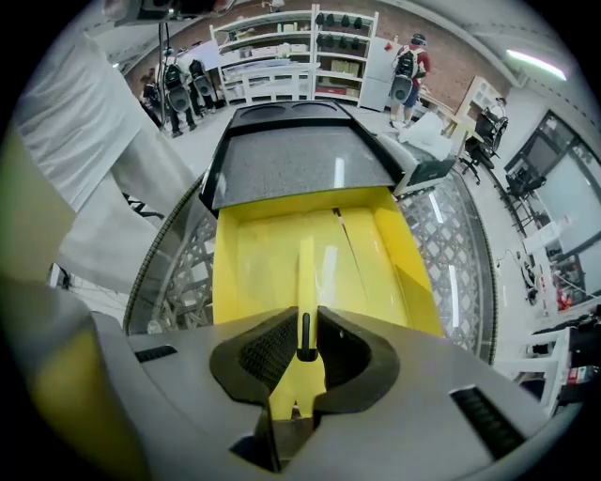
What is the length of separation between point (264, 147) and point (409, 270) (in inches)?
8.92

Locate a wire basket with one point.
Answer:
(460, 254)

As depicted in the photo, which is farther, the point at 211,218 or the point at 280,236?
the point at 211,218

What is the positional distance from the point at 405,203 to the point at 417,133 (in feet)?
0.393

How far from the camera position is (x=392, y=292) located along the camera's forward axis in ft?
0.482

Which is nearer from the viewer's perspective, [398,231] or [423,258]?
[398,231]

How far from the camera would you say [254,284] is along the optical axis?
14.1 centimetres

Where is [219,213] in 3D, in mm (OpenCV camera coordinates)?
(-85, -25, 124)

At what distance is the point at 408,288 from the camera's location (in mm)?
137

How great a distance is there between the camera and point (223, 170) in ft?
0.457

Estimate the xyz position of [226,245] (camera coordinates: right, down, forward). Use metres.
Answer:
(-0.080, 0.007, 0.131)

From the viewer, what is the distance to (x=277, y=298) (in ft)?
0.459

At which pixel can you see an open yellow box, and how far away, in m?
(272, 249), 0.156 m

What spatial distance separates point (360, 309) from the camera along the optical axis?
0.139 m

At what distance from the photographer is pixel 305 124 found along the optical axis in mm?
180

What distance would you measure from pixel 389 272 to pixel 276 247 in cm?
13.7

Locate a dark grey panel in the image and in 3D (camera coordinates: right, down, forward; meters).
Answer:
[292,164], at (-0.015, -0.081, 0.144)

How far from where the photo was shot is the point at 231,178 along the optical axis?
13.4 cm

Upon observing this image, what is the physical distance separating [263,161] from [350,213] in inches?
4.94
